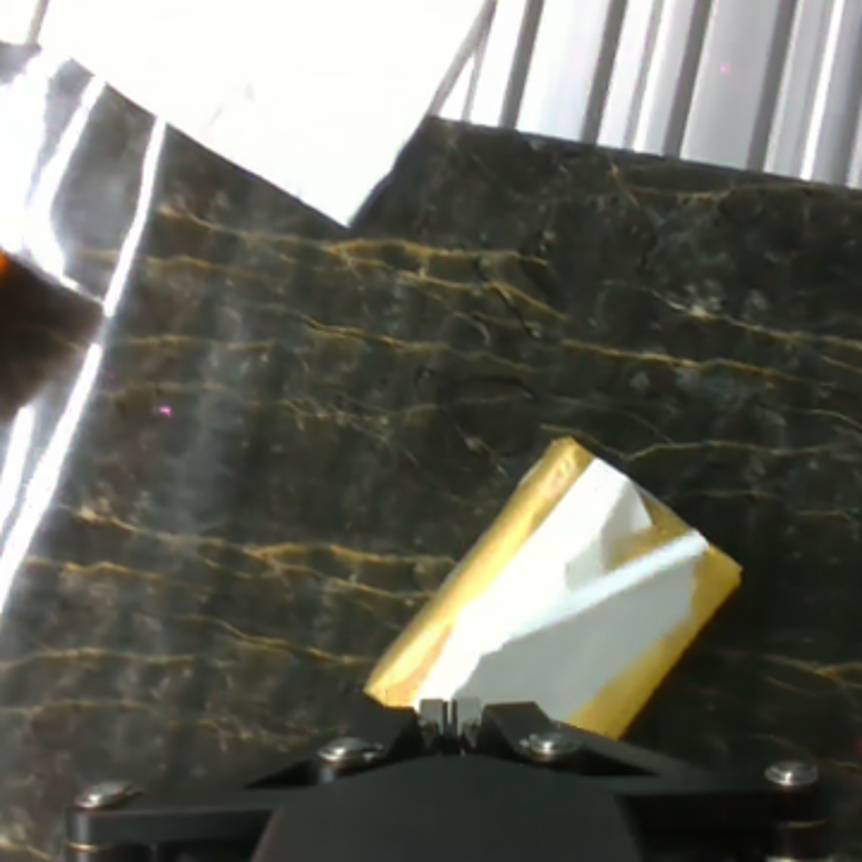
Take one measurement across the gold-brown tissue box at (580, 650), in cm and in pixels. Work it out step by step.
Actual size ≈ 8.9 cm
Opposite edges: (466, 559), (646, 702)
Apparent size = sqrt((646 - 466)^2 + (702 - 559)^2) = 230 px
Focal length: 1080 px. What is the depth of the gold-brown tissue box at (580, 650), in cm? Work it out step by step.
Distance from the camera = focal length * actual size / apparent size = 1080 * 8.9 / 230 = 41.8 cm
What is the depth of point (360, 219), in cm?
50.8
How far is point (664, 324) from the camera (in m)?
0.50
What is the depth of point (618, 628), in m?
0.41
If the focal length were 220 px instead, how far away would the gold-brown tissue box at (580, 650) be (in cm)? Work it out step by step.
Distance from the camera = focal length * actual size / apparent size = 220 * 8.9 / 230 = 8.5 cm
